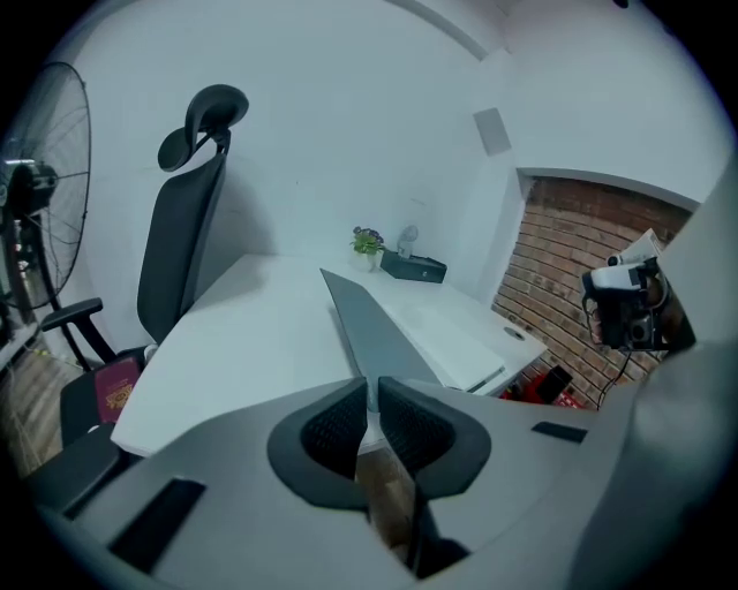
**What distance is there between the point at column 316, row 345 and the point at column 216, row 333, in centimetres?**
13.8 centimetres.

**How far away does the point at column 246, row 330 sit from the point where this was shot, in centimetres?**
20.8 centimetres.

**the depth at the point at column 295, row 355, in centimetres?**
19.5 centimetres.

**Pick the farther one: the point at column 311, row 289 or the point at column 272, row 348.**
The point at column 311, row 289.

